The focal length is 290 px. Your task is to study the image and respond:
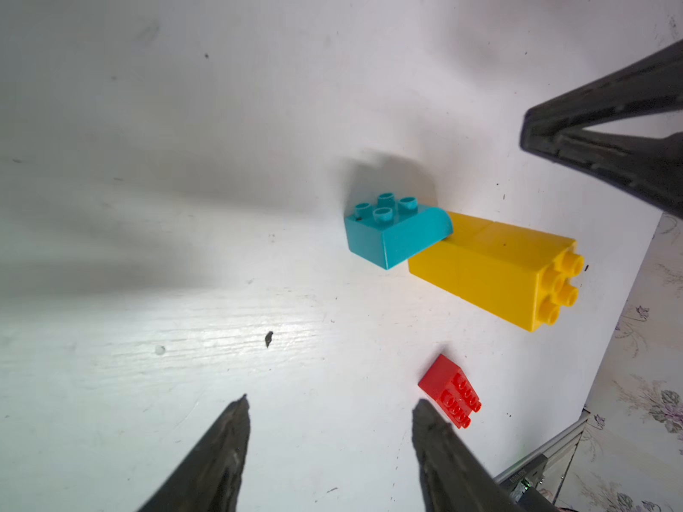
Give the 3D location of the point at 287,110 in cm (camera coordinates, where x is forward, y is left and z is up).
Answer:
(12.3, 2.4, 5.9)

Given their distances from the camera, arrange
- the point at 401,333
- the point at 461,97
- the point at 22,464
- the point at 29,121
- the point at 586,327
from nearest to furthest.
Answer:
the point at 29,121 → the point at 22,464 → the point at 461,97 → the point at 401,333 → the point at 586,327

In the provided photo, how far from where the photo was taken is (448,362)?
241 millimetres

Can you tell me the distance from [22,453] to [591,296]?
0.582 meters

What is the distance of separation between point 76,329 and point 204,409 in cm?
6.7

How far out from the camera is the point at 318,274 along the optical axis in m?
0.156

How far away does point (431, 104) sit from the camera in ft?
0.542

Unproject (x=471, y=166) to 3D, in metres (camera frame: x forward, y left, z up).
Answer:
(0.199, -0.088, 0.058)

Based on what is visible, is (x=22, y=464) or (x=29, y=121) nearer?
(x=29, y=121)

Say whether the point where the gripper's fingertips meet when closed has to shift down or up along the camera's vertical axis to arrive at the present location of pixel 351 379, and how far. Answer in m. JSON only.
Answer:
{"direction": "down", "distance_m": 0.028}

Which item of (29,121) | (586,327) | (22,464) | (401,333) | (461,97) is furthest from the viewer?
(586,327)

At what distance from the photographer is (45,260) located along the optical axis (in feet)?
0.307

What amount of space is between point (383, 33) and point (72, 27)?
4.74 inches

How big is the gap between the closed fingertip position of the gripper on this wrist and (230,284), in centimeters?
7.0

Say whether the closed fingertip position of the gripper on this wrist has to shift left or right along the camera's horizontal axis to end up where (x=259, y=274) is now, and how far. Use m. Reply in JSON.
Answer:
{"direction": "left", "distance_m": 0.036}

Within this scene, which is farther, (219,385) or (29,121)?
(219,385)

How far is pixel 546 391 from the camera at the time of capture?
0.437 meters

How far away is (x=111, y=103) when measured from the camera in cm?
9.2

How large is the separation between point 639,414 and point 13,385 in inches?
35.13

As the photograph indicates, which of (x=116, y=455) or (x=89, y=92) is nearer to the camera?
(x=89, y=92)

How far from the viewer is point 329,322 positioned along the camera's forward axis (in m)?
0.170

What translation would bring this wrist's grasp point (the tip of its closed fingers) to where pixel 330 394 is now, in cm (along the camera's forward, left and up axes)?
(9.1, 0.5, -3.5)

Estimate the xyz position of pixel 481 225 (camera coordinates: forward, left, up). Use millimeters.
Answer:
(159, -76, 16)

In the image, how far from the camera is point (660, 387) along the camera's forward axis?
568mm

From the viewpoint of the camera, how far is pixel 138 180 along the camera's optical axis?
10.2 cm

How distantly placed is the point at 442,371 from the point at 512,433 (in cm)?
26.6

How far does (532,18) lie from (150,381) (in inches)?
11.74
